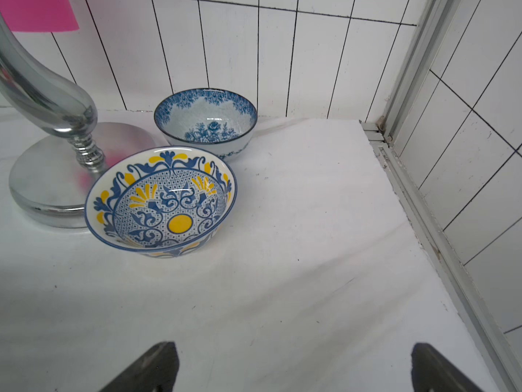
the metal stand at (38, 178) height off gripper centerline, wrist view (millimetres):
8 up
the metal stand at (38, 178) left-right relation to gripper:
left
the metal stand at (38, 178) range from camera (millimetres):
251
